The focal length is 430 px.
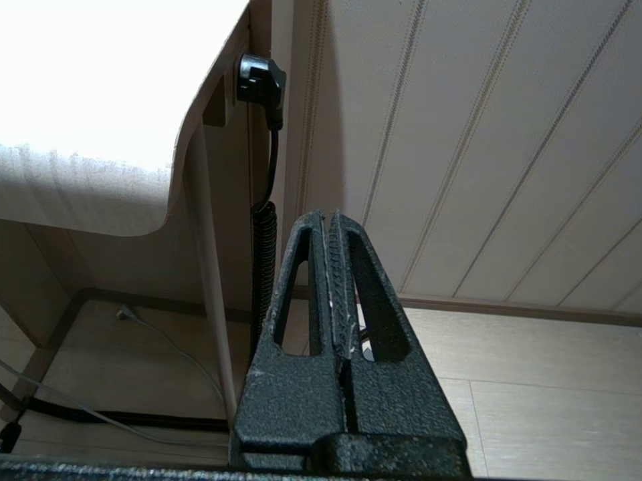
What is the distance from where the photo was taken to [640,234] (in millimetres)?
777

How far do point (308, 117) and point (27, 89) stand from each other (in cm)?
46.3

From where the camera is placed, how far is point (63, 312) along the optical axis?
0.909 metres

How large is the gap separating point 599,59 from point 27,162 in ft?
2.104

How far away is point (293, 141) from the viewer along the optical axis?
677 mm

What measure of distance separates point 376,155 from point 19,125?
1.822 ft

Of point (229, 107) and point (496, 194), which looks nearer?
point (229, 107)

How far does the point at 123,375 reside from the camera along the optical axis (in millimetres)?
846

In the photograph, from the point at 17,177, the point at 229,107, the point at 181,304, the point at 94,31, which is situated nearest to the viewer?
the point at 17,177

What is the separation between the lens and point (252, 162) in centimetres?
41.2

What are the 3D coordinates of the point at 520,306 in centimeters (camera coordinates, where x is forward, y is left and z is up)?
(96.9, -43.1, -14.5)

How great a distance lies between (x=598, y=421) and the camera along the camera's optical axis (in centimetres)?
87.3

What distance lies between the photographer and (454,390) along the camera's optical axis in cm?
89.6

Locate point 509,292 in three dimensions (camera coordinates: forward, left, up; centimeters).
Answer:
(93.6, -39.4, -11.0)

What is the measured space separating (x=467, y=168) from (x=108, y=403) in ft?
2.596

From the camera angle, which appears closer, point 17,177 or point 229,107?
point 17,177

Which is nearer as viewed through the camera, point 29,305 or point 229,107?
point 229,107

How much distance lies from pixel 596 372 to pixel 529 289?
0.229 m

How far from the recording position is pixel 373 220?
0.816 meters

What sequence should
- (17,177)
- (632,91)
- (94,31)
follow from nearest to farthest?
(17,177) < (94,31) < (632,91)

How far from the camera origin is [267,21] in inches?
12.95

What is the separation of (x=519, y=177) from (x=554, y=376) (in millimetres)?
470

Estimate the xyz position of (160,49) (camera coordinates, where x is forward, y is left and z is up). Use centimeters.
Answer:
(25.6, 9.9, 11.8)
